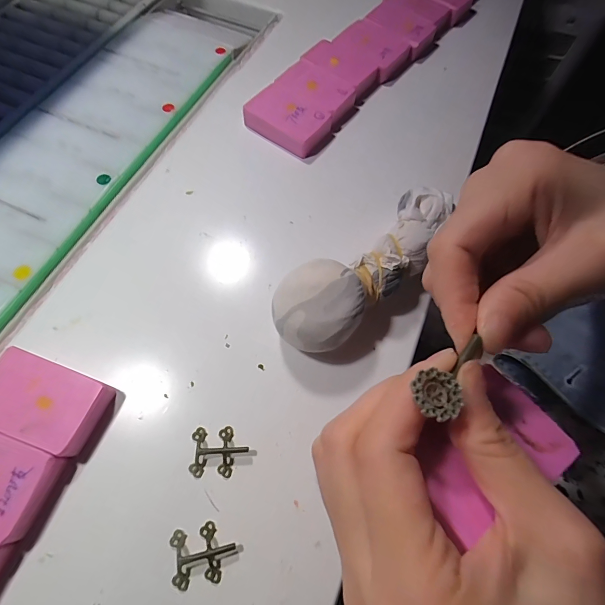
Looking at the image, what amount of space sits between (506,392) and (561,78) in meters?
0.780

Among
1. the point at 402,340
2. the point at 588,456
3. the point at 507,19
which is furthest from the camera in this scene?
the point at 507,19

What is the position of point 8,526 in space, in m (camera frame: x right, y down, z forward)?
(-0.151, 0.115, 0.180)

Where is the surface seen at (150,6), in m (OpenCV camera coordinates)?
(-0.176, -0.342, 0.405)

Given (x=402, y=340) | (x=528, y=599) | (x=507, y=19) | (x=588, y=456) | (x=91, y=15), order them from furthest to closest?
(x=507, y=19) → (x=91, y=15) → (x=588, y=456) → (x=402, y=340) → (x=528, y=599)

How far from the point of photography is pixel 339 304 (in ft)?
0.694

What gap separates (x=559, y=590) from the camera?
8.8 centimetres

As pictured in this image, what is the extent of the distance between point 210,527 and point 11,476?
11.0 cm

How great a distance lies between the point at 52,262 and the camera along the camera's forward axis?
0.259 meters

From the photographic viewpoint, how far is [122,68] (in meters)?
0.343

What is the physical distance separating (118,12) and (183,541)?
516 millimetres

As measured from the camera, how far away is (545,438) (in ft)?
0.433

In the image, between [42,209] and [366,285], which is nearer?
[366,285]

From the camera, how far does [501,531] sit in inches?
3.82

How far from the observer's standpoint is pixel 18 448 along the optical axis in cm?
19.4

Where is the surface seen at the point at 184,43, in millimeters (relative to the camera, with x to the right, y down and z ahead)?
(-124, -272, 368)

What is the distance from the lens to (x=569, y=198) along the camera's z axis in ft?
0.400

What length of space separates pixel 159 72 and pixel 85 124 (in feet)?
0.297

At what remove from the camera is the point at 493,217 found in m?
0.123

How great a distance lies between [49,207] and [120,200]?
51 millimetres

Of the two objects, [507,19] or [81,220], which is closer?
[81,220]

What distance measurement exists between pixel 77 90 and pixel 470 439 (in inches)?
16.58
